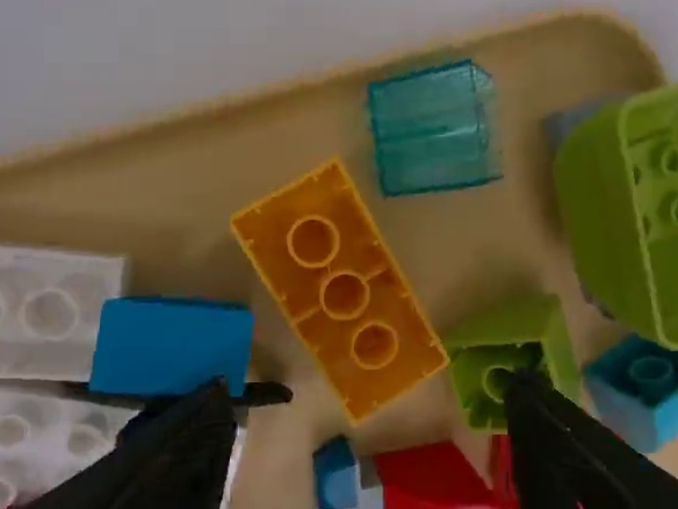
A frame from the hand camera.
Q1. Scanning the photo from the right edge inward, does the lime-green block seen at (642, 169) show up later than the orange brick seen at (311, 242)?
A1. no

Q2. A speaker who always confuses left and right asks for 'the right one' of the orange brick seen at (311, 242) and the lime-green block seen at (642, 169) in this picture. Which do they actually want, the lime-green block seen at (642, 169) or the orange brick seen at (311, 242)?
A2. the orange brick

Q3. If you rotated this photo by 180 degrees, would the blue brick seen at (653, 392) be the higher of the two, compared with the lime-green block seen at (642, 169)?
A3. yes

